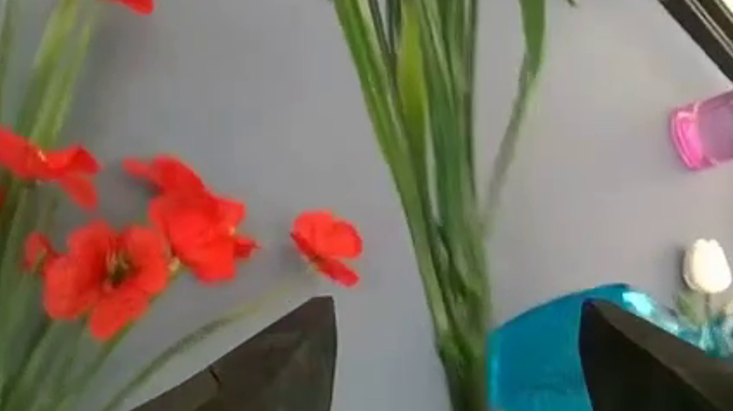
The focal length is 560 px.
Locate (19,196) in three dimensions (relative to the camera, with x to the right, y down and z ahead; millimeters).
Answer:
(-102, -3, 173)

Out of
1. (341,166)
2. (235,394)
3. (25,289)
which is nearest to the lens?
(235,394)

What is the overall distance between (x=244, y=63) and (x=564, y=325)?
197 millimetres

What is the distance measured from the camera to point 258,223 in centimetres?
24.3

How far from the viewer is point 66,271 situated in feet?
0.516

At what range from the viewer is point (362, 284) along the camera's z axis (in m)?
0.265

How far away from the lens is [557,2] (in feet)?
1.429

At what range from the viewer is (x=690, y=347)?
3.07 inches

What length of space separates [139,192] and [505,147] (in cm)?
22.5

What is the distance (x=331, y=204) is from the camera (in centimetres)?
26.7

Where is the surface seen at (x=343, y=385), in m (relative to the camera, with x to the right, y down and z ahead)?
(-0.010, 0.080, 0.246)

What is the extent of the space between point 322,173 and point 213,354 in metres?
0.097

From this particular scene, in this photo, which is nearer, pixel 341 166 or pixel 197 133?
pixel 197 133

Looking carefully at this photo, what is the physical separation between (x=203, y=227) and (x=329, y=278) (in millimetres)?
82

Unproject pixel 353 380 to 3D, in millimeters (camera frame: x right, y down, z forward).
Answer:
(-5, 79, 249)

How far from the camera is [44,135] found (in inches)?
7.96

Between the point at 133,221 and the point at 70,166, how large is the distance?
0.053 metres

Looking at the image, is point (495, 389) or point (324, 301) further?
point (495, 389)

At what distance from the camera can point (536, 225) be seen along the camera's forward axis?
1.168ft

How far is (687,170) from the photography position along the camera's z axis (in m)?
0.506

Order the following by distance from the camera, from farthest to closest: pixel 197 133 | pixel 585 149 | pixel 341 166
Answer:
pixel 585 149 > pixel 341 166 > pixel 197 133

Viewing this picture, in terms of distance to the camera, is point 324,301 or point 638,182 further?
point 638,182

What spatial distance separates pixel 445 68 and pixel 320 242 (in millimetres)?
127
